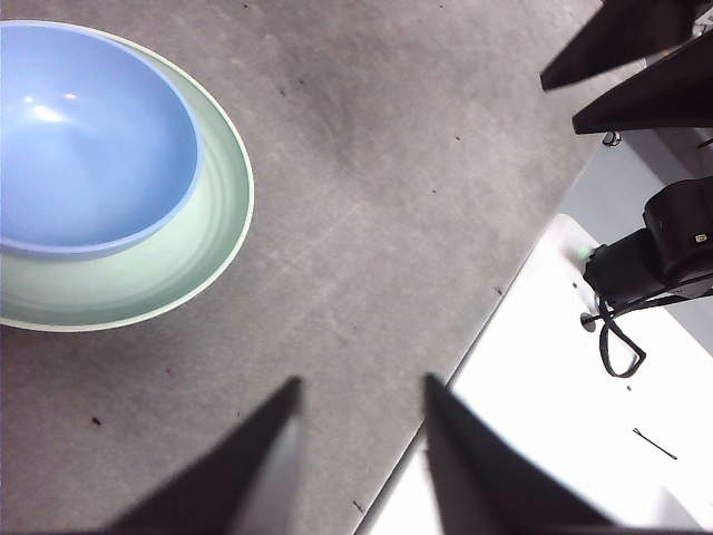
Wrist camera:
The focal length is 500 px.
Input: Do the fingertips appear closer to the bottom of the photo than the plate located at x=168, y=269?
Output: yes
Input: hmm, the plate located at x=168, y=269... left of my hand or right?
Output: left
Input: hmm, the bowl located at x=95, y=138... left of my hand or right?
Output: left
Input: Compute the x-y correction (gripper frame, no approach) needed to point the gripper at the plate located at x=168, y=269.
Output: left by 0.117 meters and down by 0.035 meters
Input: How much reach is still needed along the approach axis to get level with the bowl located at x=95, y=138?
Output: 0.214 meters
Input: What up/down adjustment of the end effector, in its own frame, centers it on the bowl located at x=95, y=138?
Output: up by 0.036 meters
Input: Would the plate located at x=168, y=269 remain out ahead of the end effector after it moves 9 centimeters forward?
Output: yes
